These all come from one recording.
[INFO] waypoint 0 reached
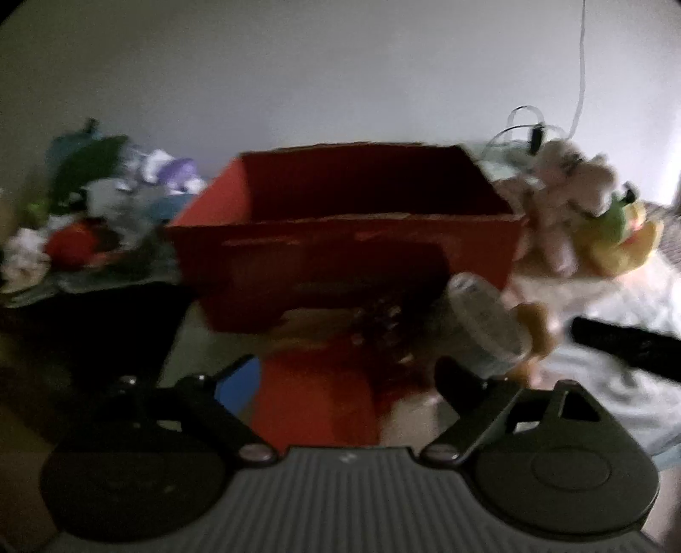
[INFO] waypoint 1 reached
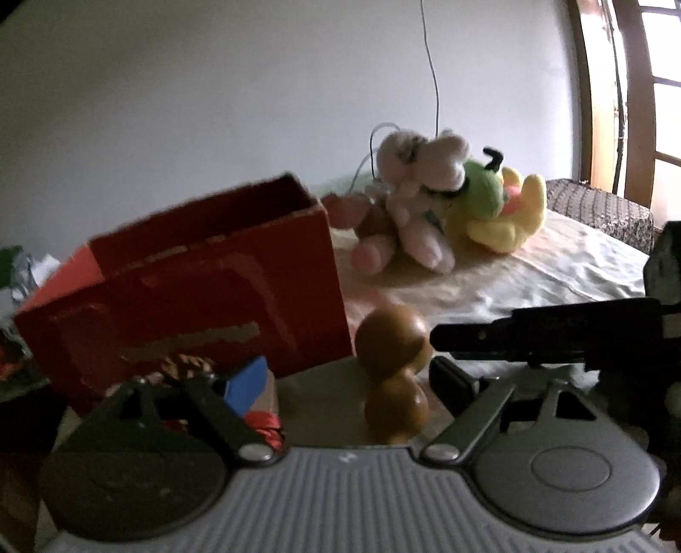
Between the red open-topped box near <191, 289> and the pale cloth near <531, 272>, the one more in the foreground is the red open-topped box.
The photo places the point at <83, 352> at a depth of 0.180 meters.
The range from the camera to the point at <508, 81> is 0.840 meters.
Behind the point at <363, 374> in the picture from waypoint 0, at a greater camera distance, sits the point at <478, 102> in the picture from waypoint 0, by 0.434 meters.
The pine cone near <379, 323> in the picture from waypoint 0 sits 0.241 meters from the camera.
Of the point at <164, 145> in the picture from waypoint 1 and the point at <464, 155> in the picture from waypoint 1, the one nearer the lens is the point at <464, 155> in the picture from waypoint 1.
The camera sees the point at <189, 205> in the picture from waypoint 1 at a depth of 0.338 meters.
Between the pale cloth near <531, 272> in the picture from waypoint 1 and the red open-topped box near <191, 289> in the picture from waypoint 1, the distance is 0.339 meters.
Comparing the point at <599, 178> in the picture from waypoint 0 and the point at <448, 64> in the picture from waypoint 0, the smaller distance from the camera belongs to the point at <599, 178> in the picture from waypoint 0.
